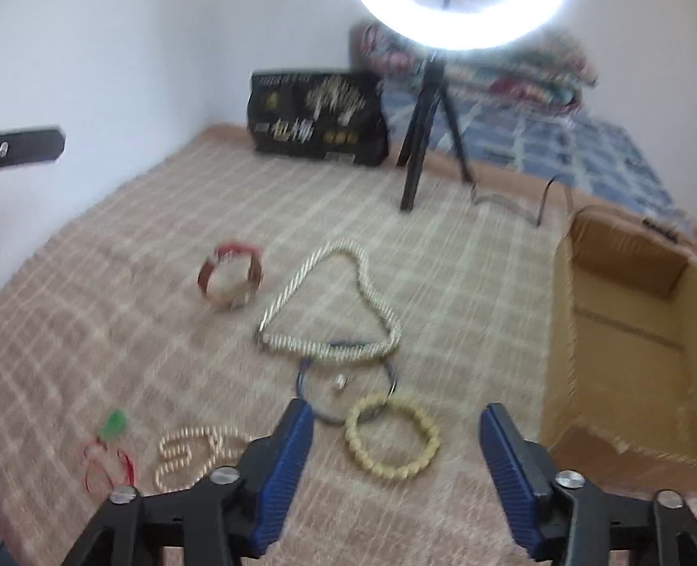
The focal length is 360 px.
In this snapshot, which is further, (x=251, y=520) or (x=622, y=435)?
(x=622, y=435)

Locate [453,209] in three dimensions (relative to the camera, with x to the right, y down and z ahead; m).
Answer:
(0.131, -0.095, 0.442)

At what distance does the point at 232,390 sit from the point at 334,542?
131 mm

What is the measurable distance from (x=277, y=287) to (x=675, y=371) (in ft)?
1.282

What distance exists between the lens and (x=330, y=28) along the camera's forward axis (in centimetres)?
91.9

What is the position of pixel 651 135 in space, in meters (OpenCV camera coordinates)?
(1.291, -0.697, 1.084)

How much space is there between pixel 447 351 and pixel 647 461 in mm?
171

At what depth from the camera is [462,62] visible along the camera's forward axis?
961 millimetres

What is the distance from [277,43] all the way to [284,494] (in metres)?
0.974

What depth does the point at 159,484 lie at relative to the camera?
0.195m

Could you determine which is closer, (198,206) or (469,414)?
(469,414)

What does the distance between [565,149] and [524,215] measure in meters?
0.494

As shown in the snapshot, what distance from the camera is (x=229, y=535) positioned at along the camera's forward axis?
57 millimetres

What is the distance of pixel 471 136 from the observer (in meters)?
0.745

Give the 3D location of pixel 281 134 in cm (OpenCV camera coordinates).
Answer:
(-11.5, -24.4, 55.9)

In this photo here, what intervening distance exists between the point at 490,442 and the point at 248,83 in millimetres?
887

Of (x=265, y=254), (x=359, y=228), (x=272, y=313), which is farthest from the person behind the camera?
(x=359, y=228)

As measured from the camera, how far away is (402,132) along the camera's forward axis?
2.320 ft

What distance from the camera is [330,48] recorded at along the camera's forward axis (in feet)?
3.175

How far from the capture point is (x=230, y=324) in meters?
0.302

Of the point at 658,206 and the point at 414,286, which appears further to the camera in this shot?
the point at 658,206

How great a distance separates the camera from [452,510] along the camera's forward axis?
7.05 inches

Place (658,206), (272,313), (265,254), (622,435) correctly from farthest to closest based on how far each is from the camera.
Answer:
(658,206) > (265,254) > (272,313) > (622,435)
